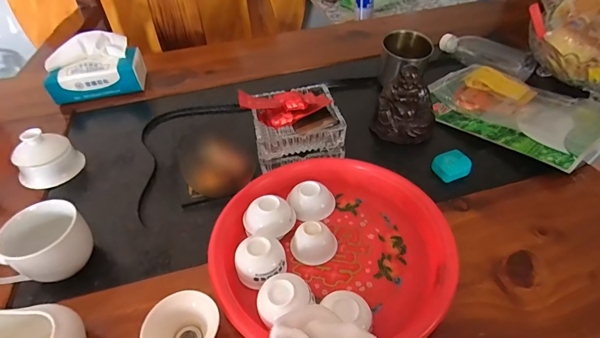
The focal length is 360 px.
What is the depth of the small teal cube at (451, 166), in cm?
48.9
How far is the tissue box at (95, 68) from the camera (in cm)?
66.7
